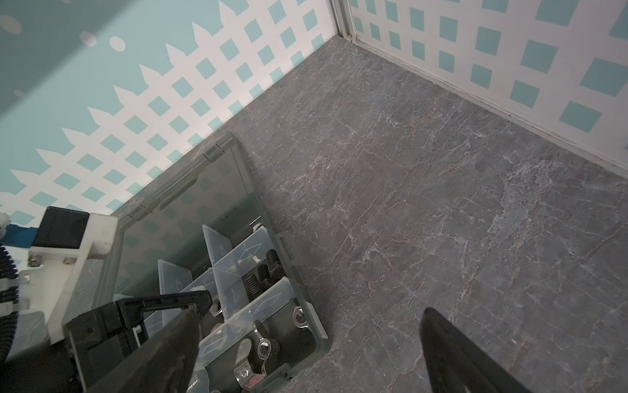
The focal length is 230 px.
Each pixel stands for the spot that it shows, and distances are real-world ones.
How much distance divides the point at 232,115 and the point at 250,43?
0.15 metres

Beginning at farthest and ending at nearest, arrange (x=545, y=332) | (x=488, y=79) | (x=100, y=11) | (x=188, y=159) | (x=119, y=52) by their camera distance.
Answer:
(x=188, y=159) > (x=119, y=52) > (x=100, y=11) > (x=488, y=79) > (x=545, y=332)

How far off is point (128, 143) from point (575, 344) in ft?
2.28

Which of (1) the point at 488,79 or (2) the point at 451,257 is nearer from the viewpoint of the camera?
(2) the point at 451,257

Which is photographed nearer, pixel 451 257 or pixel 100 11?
pixel 451 257

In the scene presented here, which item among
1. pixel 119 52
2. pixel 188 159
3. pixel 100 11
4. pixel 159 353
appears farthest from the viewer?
pixel 188 159

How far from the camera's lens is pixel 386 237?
10.58 inches

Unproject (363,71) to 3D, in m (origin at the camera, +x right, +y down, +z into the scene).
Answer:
(0.088, -0.209, 0.416)

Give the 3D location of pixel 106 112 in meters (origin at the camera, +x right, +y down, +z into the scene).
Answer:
(-0.397, -0.150, 0.436)

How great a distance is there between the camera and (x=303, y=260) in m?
0.29

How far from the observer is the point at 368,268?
10.23 inches

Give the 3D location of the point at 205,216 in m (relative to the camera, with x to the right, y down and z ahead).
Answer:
(-0.185, 0.031, 0.395)

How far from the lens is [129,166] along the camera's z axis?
0.51 metres

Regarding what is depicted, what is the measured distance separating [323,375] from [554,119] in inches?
14.96

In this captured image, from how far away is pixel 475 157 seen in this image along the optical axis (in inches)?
10.72

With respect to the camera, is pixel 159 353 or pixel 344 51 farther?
pixel 344 51

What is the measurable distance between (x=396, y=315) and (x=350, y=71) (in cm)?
38.0

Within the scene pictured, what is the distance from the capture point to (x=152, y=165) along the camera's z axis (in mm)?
534

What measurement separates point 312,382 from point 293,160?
27.2 centimetres

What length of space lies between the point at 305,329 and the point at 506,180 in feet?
0.85

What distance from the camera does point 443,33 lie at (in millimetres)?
343

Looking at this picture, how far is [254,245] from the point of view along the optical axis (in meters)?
0.28

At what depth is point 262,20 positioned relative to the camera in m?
0.47
